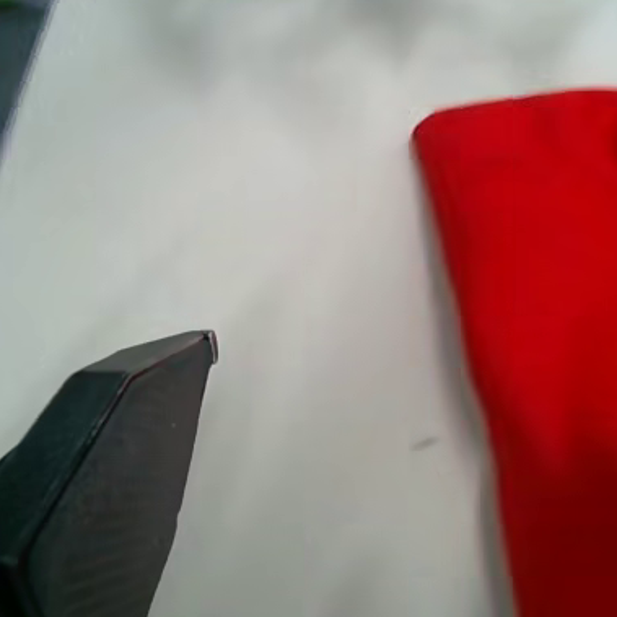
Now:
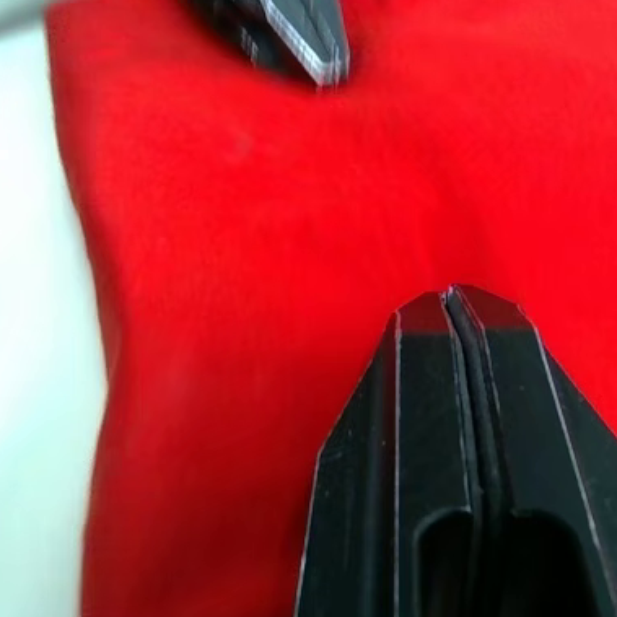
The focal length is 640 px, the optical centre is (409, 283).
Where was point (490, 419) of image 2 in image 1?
on the gripper
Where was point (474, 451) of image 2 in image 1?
on the gripper
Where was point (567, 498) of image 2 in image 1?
on the gripper
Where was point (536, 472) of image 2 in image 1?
on the gripper
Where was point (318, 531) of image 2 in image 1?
on the gripper
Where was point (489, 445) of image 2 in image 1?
on the gripper
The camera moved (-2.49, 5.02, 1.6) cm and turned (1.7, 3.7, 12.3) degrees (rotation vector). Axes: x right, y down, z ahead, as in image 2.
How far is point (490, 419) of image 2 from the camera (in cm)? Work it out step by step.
Same point in image 1: it moves with the camera, so can't triangulate
Depth by eye ≈ 5.7 cm
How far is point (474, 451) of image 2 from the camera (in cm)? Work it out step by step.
Same point in image 1: it moves with the camera, so can't triangulate
Depth by eye ≈ 5.5 cm
